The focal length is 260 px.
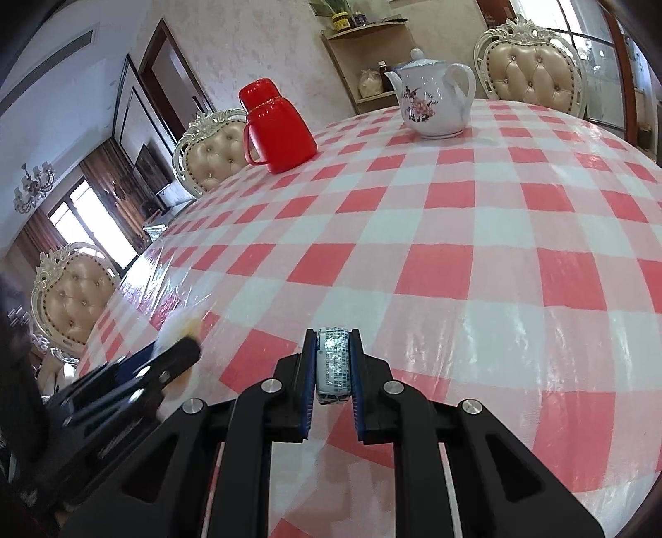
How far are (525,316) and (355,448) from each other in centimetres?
13.0

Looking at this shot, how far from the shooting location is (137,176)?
11.334 ft

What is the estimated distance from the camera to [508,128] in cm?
32.5

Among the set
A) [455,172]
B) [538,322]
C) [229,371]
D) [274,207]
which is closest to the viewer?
[538,322]

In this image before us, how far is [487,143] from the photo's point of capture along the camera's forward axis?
0.306 metres

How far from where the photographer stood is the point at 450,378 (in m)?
0.125

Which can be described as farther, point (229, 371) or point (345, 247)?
point (345, 247)

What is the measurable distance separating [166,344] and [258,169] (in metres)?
0.678

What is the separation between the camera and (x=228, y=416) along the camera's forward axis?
0.220 ft

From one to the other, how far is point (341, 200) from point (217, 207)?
42.0cm

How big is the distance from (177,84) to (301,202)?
3.009 metres

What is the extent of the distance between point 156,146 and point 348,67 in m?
2.779

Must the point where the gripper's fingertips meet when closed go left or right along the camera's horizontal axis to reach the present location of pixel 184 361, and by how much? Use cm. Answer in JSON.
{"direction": "left", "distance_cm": 9.5}

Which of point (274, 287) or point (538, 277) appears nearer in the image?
point (538, 277)

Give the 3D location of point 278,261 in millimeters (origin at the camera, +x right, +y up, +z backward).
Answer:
(-60, 15, -281)

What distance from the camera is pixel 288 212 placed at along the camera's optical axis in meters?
0.374

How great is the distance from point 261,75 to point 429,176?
4.361 feet

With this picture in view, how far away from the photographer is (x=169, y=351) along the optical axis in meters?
0.130

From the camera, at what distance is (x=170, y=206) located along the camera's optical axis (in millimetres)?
3530

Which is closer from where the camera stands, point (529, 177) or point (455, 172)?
point (529, 177)

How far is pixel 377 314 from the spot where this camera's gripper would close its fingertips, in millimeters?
60

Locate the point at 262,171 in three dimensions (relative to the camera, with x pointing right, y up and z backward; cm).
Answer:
(-19.6, 29.2, -66.2)

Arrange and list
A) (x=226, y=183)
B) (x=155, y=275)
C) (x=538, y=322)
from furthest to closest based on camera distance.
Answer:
(x=226, y=183), (x=155, y=275), (x=538, y=322)

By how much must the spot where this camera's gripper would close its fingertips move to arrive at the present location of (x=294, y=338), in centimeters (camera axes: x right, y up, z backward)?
(-3.0, -1.3, -6.4)

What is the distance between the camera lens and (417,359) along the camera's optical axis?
142 mm

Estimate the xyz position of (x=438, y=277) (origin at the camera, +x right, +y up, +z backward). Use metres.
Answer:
(0.080, -0.001, -0.180)

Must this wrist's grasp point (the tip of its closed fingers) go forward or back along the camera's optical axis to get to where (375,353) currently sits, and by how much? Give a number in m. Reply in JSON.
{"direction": "forward", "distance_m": 0.028}
